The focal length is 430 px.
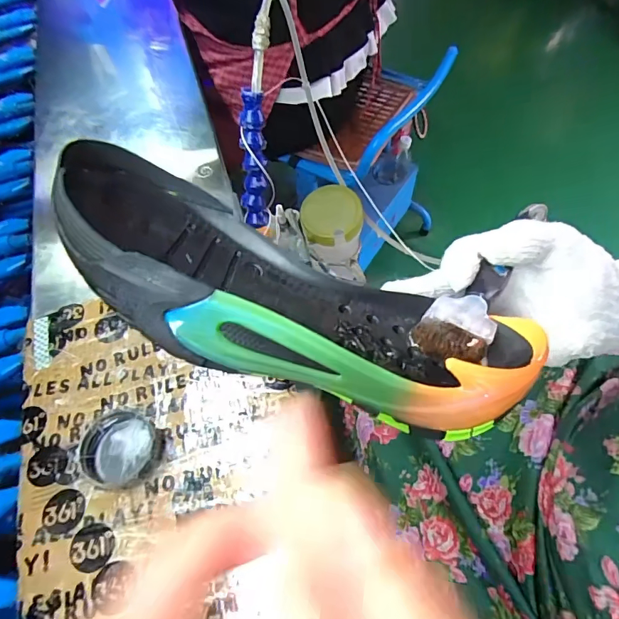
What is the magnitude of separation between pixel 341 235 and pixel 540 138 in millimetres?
1724

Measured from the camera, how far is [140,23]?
1186 millimetres

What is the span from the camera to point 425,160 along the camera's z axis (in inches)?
68.97

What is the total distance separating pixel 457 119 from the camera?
1.81 metres

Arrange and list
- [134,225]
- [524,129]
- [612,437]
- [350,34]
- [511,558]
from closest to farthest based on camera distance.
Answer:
[134,225], [612,437], [511,558], [350,34], [524,129]

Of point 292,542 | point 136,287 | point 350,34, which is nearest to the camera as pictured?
point 292,542

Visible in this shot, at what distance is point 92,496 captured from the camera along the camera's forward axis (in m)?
0.35

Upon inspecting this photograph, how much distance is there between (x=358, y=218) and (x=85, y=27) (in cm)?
119.8

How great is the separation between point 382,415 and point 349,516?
0.10 metres

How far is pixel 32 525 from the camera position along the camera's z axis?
0.34 m

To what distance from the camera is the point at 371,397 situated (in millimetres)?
190

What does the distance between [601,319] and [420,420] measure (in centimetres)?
15.7

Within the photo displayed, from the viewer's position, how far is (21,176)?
1.993ft

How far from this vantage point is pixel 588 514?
30.6 cm

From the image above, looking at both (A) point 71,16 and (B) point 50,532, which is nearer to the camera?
(B) point 50,532

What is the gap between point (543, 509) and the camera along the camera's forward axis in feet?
1.17

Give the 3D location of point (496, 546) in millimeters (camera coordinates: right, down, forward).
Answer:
(163, 206, 374)

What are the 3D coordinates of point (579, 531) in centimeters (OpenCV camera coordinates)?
(19.4, 16.0, 30.8)

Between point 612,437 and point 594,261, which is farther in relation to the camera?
point 612,437

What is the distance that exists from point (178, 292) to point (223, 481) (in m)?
0.24

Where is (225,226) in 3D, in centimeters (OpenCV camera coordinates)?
(-4.6, -4.5, 23.4)

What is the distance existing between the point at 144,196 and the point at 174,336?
92 millimetres

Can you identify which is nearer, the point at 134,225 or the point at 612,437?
the point at 134,225
